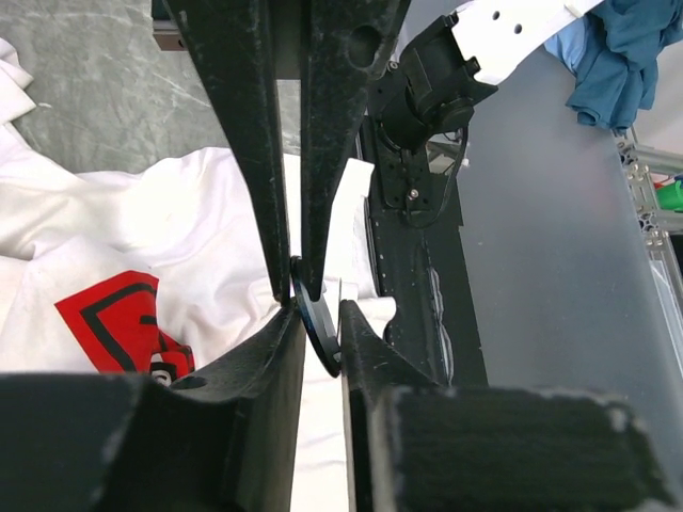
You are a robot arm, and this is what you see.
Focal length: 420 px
**Tell me the distance from the viewpoint to the point at [37, 219].**
0.318m

**Tell me the distance from the viewpoint to the point at [163, 129].**
0.392m

**Depth-wise, which is further back, the point at [466, 276] or the point at [334, 162]?**
The point at [466, 276]

**How far into the scene is the point at [493, 254], counting from the camera?**
0.523m

